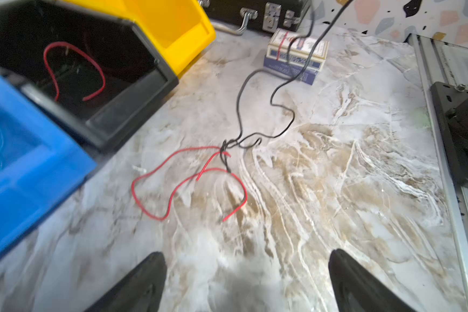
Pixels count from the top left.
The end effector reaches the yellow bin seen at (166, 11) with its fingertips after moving 13 centimetres to the left, 15 centimetres up and 29 centimetres forward.
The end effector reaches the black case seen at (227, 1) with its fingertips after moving 4 centimetres to the left, 18 centimetres up and 38 centimetres forward.
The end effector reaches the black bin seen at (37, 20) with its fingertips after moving 24 centimetres to the left, 13 centimetres up and 19 centimetres forward.
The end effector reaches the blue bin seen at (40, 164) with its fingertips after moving 13 centimetres to the left, 3 centimetres up and 4 centimetres forward.
